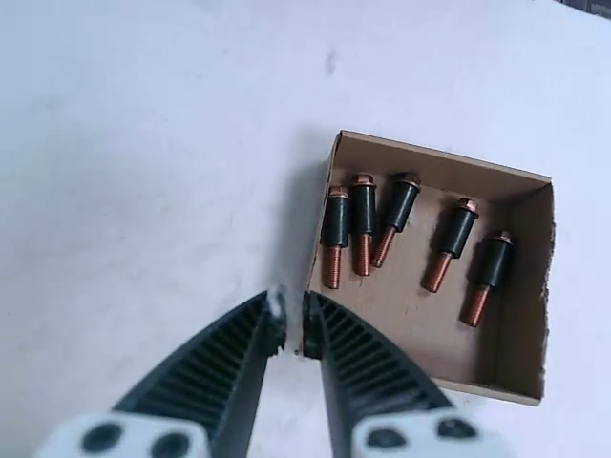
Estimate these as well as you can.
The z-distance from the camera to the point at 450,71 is 366 millimetres.
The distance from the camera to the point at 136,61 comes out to 329 millimetres.
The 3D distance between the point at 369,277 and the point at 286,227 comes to 71 millimetres.
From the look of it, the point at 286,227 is 318 millimetres from the camera.
